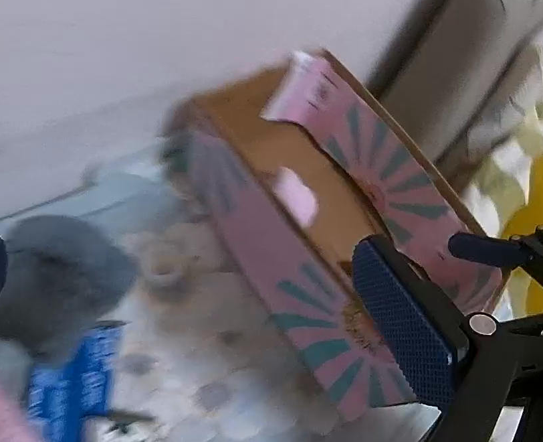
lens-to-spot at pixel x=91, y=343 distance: 308 mm
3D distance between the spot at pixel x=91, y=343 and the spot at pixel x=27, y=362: 58 mm
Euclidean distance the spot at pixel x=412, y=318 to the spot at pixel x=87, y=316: 306 mm
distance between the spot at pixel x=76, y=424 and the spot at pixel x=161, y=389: 78 mm
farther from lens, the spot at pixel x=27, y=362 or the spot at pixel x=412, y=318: The spot at pixel x=27, y=362
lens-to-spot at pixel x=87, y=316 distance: 324 mm
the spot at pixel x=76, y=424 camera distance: 267 mm
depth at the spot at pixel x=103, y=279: 345 mm
